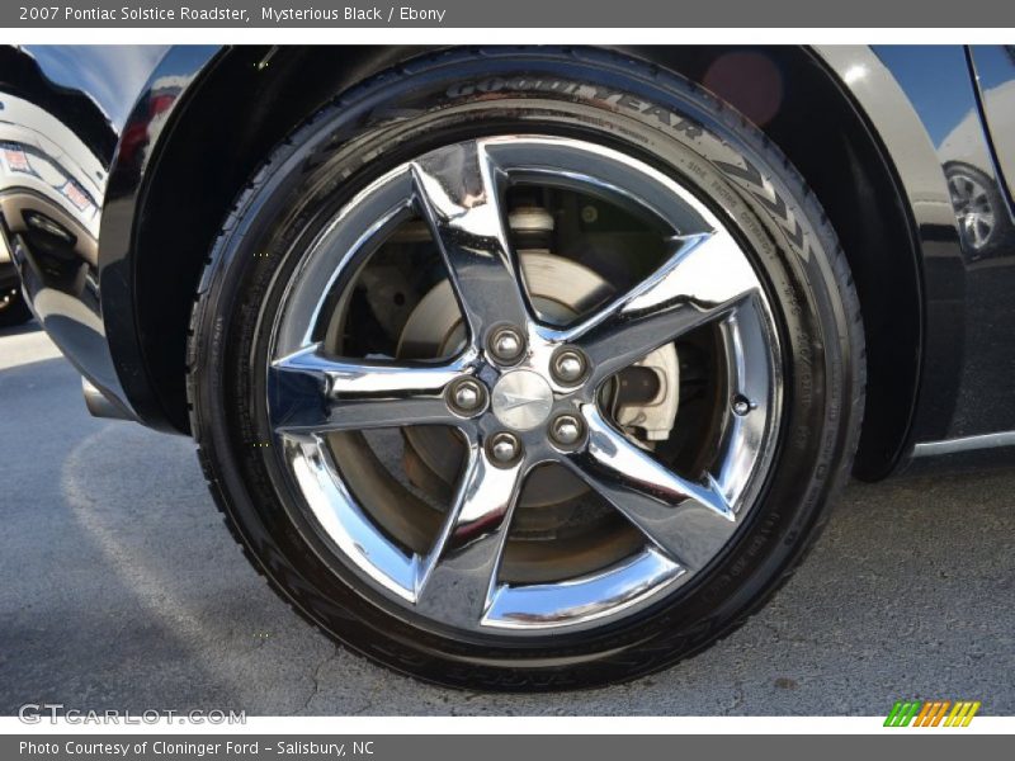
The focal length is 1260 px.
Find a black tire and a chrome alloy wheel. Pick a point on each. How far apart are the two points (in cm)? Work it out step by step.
Black tire: pixel (553, 109), depth ≈ 120.2 cm
Chrome alloy wheel: pixel (525, 387), depth ≈ 124.4 cm
Offset in the image plane ≈ 26.7 cm
Depth offset = 124.4 - 120.2 = 4.2 cm
Straight-line distance = sqrt(offset in the image plane^2 + depth offset^2) = sqrt(26.7^2 + 4.2^2) = 27.0 cm
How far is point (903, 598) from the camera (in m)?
1.424
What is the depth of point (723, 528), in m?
1.245
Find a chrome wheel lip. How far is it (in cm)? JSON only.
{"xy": [491, 370], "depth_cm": 124.2}
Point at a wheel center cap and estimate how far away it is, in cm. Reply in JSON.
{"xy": [522, 400], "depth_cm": 124.5}
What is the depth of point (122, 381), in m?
1.313
